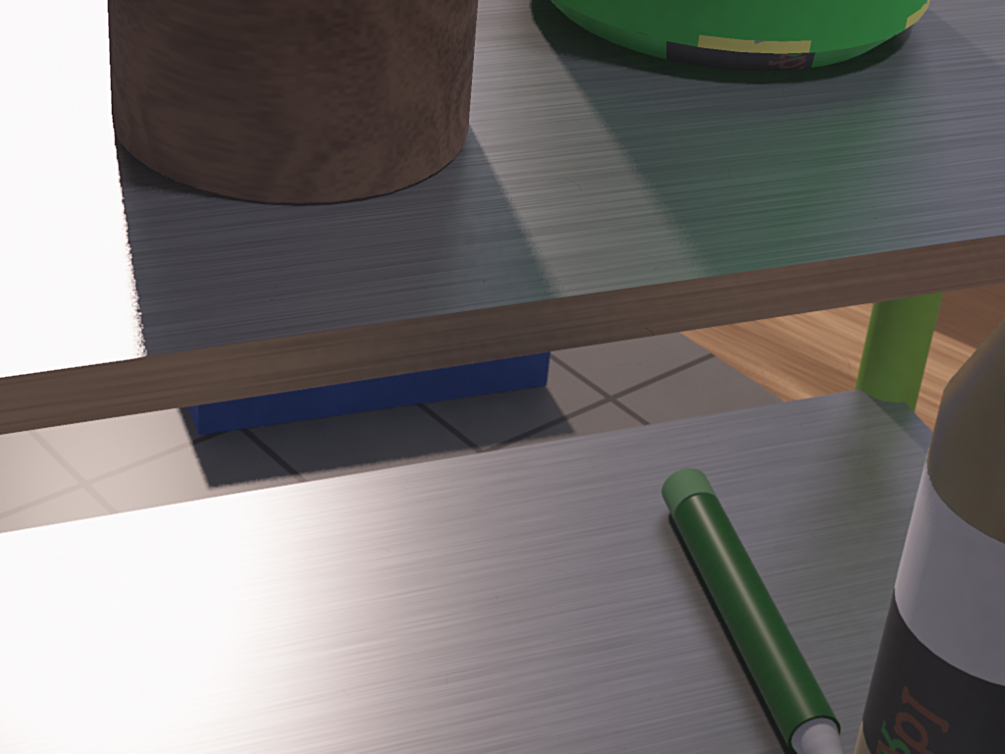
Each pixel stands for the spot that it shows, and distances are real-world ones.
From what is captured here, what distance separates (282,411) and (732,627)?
0.15 m

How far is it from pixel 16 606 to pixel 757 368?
24.7 cm

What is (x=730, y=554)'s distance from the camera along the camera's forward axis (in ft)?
1.63

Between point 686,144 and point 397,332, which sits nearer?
point 397,332

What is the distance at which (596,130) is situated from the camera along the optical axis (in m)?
0.30

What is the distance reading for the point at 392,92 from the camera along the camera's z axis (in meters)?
0.27

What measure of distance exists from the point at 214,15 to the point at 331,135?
2.3 centimetres

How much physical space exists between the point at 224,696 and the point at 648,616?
10.9 centimetres

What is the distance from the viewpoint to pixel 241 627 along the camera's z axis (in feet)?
1.57

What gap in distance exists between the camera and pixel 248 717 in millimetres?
453

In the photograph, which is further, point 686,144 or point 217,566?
point 217,566

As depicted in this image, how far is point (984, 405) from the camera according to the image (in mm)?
382

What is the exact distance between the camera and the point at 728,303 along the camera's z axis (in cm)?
27.4

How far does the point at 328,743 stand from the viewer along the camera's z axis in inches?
17.63

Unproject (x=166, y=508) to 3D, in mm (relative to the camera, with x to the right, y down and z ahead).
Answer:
(-88, 34, 515)

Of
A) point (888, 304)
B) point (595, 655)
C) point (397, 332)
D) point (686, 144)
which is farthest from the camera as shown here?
point (888, 304)

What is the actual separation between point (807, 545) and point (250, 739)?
0.16 m

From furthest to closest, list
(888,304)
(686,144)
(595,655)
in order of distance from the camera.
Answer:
1. (888,304)
2. (595,655)
3. (686,144)

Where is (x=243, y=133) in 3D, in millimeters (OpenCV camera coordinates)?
(-36, -34, 271)

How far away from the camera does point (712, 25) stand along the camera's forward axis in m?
0.32

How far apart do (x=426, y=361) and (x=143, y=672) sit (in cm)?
22.8

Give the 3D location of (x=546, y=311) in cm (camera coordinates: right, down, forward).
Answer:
(0.6, -0.9, 26.3)
